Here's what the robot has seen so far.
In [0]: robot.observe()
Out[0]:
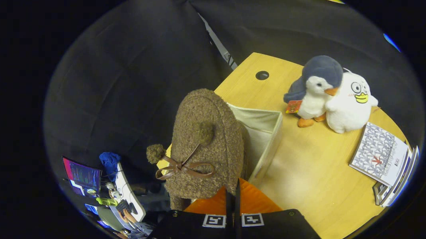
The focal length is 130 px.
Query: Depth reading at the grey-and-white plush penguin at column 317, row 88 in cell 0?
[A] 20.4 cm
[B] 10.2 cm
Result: A
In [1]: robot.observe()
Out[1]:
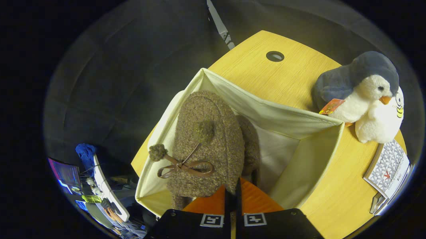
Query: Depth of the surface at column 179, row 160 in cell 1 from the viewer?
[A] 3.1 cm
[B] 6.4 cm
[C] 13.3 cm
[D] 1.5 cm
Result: C
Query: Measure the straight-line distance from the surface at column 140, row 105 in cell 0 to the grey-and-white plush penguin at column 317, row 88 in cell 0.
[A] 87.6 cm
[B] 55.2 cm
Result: A
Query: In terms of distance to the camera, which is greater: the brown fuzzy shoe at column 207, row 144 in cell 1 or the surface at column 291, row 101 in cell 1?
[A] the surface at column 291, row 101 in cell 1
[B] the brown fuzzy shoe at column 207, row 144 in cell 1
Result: A
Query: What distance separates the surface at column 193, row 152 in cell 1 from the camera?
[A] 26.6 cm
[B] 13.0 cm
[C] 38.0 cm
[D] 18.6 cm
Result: B
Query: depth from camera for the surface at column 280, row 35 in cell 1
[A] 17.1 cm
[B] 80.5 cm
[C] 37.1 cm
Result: C
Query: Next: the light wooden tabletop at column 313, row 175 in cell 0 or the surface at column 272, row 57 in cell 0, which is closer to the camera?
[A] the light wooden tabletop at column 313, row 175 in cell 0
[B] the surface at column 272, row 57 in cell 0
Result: A
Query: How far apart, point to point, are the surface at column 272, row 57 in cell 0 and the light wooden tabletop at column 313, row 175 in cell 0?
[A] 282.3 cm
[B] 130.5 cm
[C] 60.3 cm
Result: C
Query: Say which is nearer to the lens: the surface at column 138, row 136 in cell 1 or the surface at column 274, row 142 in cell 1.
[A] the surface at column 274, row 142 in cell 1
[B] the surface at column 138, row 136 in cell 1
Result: A
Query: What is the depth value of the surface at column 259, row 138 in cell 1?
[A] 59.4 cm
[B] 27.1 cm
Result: B
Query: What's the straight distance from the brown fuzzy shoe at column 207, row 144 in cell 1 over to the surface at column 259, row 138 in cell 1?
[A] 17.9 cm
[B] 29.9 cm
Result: A
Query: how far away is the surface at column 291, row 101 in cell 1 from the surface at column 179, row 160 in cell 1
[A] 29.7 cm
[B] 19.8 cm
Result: A
